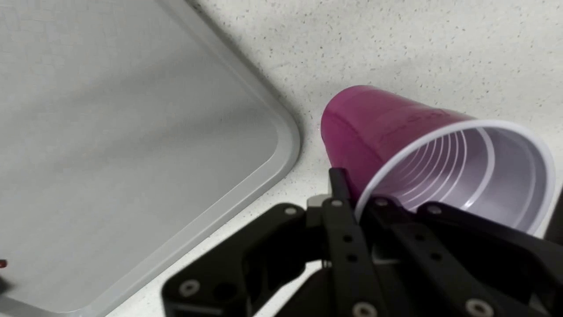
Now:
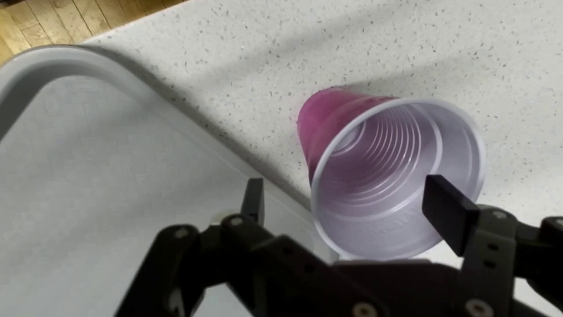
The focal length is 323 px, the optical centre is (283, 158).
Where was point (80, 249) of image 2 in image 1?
[56, 109]
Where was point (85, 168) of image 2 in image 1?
[62, 19]
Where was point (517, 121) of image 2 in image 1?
[492, 34]
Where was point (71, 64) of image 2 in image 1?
out of view
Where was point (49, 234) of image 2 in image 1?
[25, 88]
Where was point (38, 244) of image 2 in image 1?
[13, 97]
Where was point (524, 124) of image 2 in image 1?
[497, 39]
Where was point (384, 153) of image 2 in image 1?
moved
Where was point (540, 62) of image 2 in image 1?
out of view
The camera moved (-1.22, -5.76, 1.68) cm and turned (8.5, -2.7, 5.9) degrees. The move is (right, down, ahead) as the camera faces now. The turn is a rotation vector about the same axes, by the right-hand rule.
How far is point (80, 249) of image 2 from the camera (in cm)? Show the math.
Match in image 1: (56, 109)
Lens distortion: small
Corrected for the turn = (56, 109) rotated by (-8.5, 2.7, -5.9) degrees = (78, 180)
Disparity in y = 180 - 249 = -69 px
Pixels from centre = 180 - 158 = 22 px
Depth = (focal length · move down - pixels from centre · move ahead) / disparity = (323 · (-5.76) - 22 · 1.68) / (-69) = (-1860.48 - 36.96) / (-69) = -1897.44 / (-69) = 27.5 cm
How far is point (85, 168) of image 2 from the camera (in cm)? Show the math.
Match in image 1: (62, 19)
Lens distortion: small
Corrected for the turn = (62, 19) rotated by (-8.5, 2.7, -5.9) degrees = (83, 96)
Disparity in y = 96 - 168 = -72 px
Pixels from centre = 96 - 158 = -62 px
Depth = (focal length · move down - pixels from centre · move ahead) / disparity = (323 · (-5.76) - (-62) · 1.68) / (-72) = (-1860.48 - (-104.16)) / (-72) = -1756.32 / (-72) = 24.4 cm
